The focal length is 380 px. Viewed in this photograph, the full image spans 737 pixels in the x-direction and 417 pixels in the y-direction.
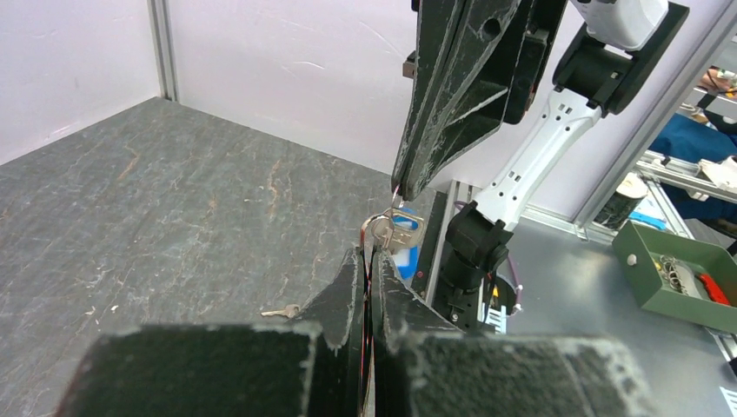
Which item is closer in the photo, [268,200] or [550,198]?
[268,200]

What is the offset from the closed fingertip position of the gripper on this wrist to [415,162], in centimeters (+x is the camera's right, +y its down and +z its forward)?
(2.1, -4.0, 2.4)

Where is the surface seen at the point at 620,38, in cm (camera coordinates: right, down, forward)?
(25.7, -17.8, 38.7)

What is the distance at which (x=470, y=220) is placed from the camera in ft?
1.729

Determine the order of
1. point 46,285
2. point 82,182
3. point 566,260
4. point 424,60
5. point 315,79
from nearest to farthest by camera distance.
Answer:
1. point 424,60
2. point 46,285
3. point 82,182
4. point 566,260
5. point 315,79

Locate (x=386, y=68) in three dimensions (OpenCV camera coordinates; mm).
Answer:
(24, -285, 756)

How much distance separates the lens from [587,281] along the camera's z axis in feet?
2.261

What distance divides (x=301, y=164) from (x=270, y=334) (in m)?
0.780

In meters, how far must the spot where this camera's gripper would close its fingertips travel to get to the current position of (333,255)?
0.473

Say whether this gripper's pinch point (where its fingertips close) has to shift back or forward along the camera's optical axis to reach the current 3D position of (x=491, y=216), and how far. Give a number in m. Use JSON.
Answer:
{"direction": "forward", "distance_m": 0.363}

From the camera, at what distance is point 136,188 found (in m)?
0.636

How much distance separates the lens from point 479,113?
20.6 cm

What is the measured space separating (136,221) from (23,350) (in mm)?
219

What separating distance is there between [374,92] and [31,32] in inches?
23.17

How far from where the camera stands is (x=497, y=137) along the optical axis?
30.90 inches

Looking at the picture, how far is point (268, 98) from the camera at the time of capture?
87.0cm

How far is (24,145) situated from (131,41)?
296 mm

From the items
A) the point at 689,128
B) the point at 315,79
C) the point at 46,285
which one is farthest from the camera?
the point at 689,128

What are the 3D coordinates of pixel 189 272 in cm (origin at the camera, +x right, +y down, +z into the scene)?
(-26.3, 9.0, 53.1)

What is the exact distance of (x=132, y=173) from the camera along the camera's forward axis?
2.181 feet

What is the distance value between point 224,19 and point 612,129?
32.03 inches

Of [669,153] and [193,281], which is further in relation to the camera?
[669,153]

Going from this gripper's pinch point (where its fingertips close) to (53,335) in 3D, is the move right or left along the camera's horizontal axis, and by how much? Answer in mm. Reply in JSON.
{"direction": "left", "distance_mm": 369}

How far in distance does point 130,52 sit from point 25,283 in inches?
21.46

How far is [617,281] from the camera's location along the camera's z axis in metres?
0.707

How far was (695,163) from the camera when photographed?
47.12 inches
